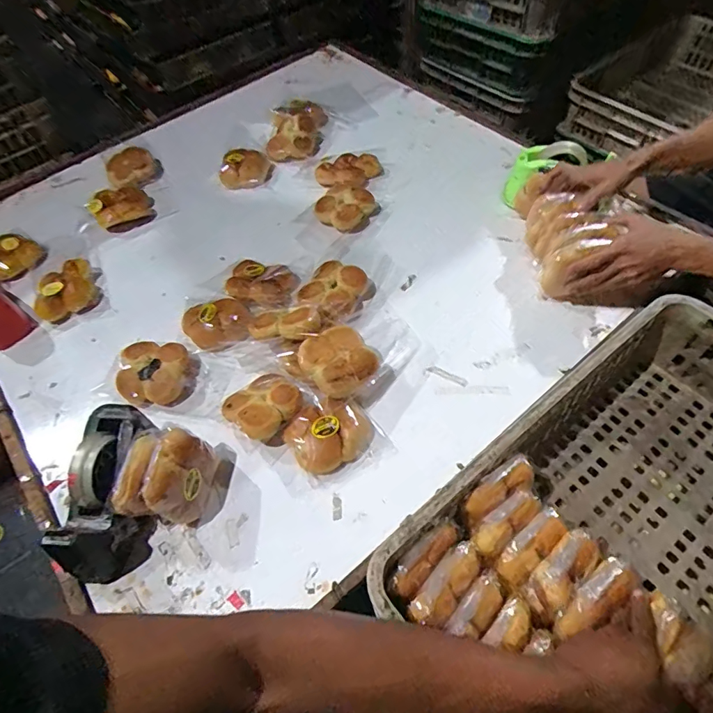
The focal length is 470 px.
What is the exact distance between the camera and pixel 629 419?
0.690 m

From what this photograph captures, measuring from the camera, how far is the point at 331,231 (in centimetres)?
91.1

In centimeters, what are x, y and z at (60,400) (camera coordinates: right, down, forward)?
(-49.4, 7.4, 77.7)

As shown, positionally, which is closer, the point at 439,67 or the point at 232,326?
the point at 232,326

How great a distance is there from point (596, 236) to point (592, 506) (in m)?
0.416

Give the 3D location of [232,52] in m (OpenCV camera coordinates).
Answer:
(-0.295, -0.724, 1.108)

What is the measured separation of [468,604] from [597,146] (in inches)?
47.40

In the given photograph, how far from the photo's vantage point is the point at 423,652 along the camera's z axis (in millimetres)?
339

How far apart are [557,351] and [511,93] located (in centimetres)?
77.0

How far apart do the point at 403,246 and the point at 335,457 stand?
1.428 ft

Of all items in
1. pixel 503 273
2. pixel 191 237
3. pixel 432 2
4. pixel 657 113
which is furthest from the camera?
pixel 657 113

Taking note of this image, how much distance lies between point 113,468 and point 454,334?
0.537 m

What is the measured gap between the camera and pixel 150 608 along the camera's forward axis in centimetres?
57.2

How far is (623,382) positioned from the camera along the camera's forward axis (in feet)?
2.374

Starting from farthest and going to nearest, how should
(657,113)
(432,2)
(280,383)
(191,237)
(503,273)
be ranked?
(657,113) → (432,2) → (191,237) → (503,273) → (280,383)

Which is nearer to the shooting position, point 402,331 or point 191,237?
point 402,331

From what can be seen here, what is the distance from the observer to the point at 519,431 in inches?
22.20

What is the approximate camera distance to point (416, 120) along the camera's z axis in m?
1.078

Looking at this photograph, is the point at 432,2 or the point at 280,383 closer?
the point at 280,383

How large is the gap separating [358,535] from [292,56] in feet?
4.118

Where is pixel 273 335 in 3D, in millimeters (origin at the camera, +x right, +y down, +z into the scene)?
(-129, -32, 719)

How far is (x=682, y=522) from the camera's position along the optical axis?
0.618 m

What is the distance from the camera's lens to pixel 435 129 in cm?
105.7
